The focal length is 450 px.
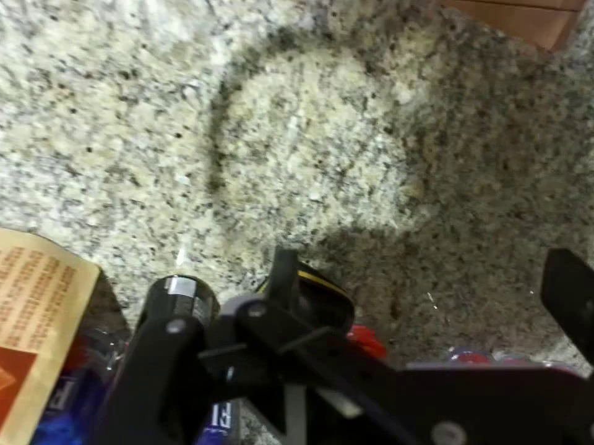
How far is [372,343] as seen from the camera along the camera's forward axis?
0.459 metres

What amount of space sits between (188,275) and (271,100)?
0.193 m

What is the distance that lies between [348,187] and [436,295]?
17.5cm

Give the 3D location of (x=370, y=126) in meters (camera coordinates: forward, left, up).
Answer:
(0.405, -0.066, 0.087)

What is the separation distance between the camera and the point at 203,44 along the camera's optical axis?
0.365 m

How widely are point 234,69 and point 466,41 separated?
0.197m

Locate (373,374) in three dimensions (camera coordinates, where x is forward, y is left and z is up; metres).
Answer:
(0.084, -0.014, -0.029)

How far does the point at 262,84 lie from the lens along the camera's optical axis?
0.382 metres

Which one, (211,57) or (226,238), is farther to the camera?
(226,238)

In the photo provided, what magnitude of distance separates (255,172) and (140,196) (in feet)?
0.340

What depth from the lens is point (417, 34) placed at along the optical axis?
37.2 centimetres

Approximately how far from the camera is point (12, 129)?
0.384 m

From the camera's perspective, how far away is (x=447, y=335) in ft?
1.747

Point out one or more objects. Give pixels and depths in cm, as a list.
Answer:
- counter (125, 155): 40.1 cm

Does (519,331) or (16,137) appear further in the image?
(519,331)

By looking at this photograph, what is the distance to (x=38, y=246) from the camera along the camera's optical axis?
421 mm

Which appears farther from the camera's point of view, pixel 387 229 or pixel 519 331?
pixel 519 331

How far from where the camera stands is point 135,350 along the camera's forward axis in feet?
0.338
